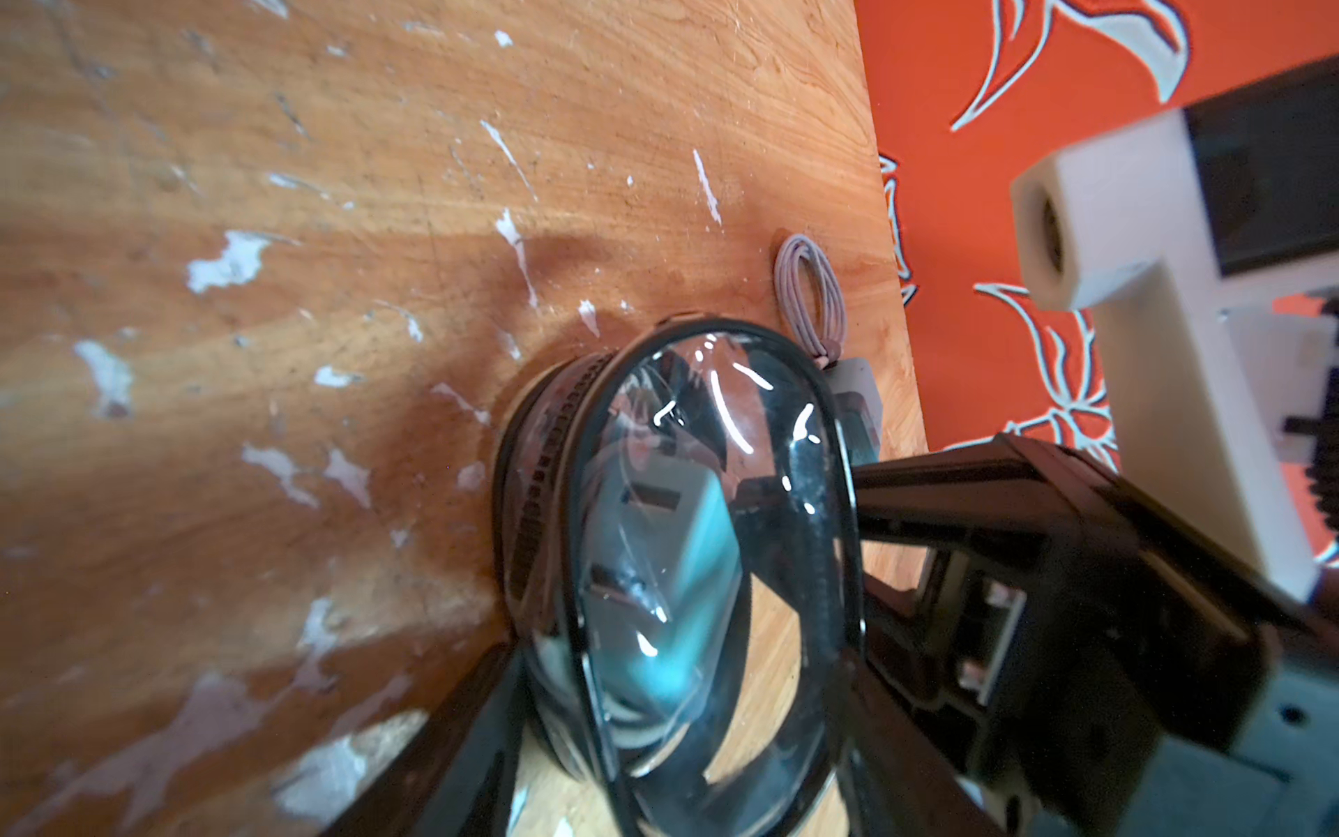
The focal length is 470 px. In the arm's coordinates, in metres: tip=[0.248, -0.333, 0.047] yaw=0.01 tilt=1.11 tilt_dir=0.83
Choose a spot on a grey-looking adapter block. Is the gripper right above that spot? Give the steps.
Grey-looking adapter block: pixel (854, 405)
Spot straight below the gripper: (576, 649)
Error right in the picture ≈ 0.152 m
Error up in the picture ≈ 0.081 m
Picture right, in the arm's axes = (cos(yaw), sin(yaw)) = (cos(0.01), sin(0.01)) = (1.000, 0.010)
Picture up, in the arm's axes = (-sin(yaw), cos(yaw)) = (-0.010, 1.000)
Move = error right · picture right + error up · picture up = 0.152 · (1.000, 0.010) + 0.081 · (-0.010, 1.000) = (0.151, 0.083) m
Target = tip + move = (0.248, -0.333) + (0.151, 0.083) = (0.399, -0.250) m
Distance to move = √(0.151² + 0.083²) = 0.172 m
Lined up (within 0.02 m)? 0.172 ≥ 0.02, so no
